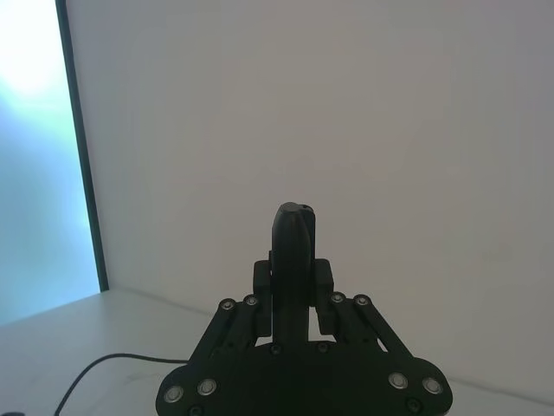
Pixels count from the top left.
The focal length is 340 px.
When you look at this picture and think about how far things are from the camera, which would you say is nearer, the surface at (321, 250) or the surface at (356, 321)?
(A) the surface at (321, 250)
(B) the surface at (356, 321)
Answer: B
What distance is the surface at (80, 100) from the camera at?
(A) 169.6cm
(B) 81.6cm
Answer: B
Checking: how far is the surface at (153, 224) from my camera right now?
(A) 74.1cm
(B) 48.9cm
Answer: A
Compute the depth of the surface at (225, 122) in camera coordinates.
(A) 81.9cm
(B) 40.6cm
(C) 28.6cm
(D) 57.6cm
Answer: D
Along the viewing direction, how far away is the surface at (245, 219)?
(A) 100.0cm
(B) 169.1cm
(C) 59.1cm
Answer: C
